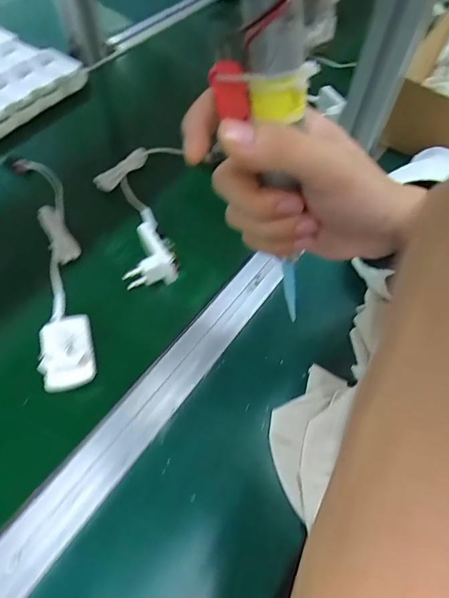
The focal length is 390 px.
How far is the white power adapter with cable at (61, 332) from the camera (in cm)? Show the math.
Edge pixels: (40, 162), (70, 390)
True size ≈ 23.9 cm
Size in the image = sqrt((70 - 40)^2 + (390 - 162)^2) = 230 px
Distance = focal length * true size / size in the image = 390 * 23.9 / 230 = 40.5 cm
